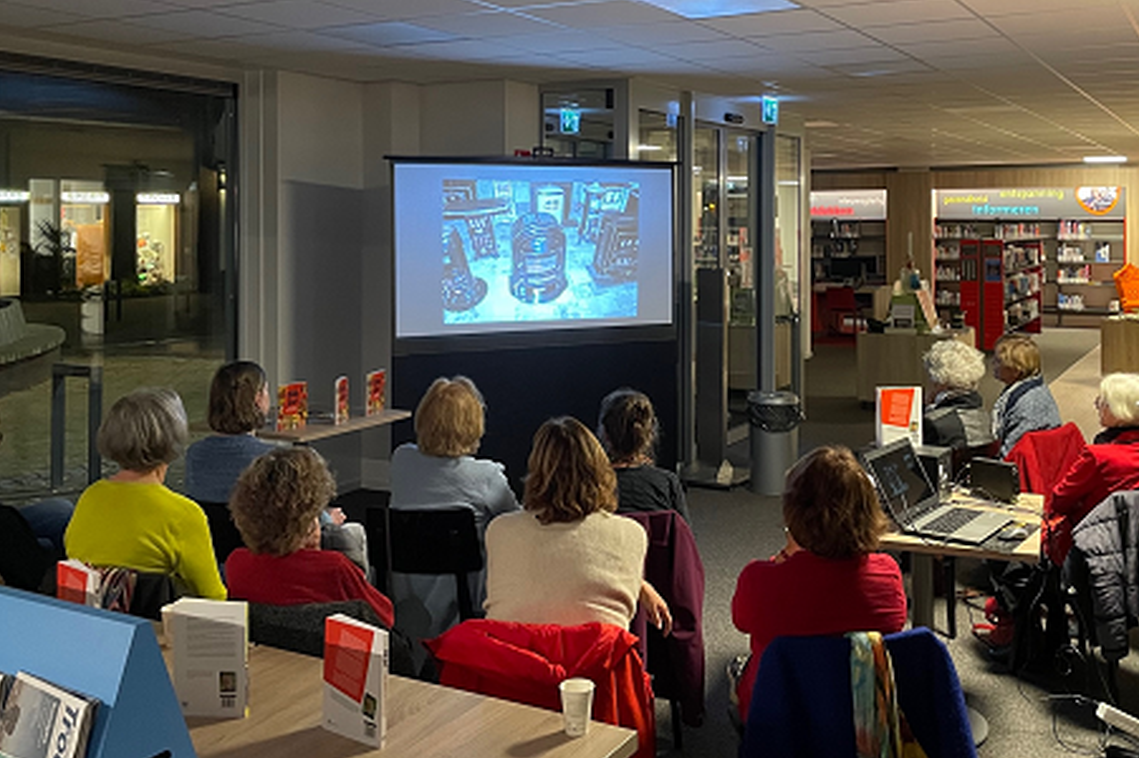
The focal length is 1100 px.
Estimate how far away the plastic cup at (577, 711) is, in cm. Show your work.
Edges: (576, 677), (576, 738)
Physical size ≈ 11.2 cm
Size in the image = 738 - 677 = 61 px
Distance = focal length × physical size / size in the image = 1100 × 11.2 / 61 = 202.0 cm
